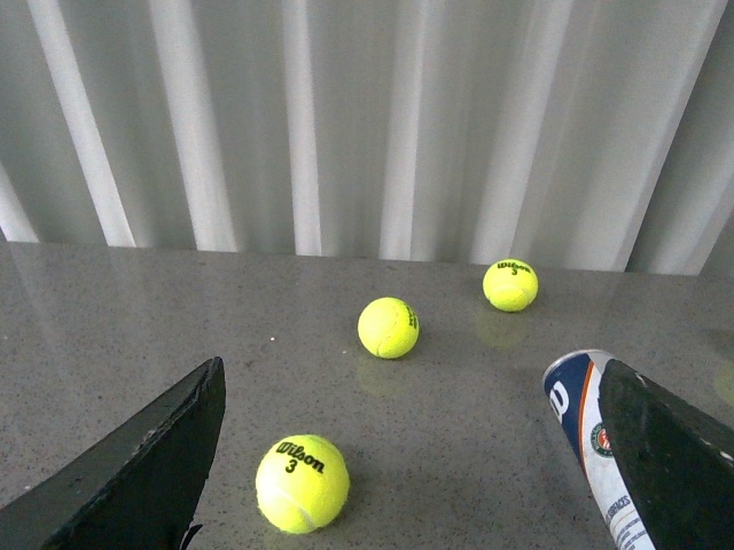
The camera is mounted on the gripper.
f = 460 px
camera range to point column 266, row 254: 28 inches.
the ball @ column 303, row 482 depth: 12 inches.
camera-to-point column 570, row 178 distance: 26 inches.
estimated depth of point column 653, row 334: 23 inches.
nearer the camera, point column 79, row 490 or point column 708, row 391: Point column 79, row 490.
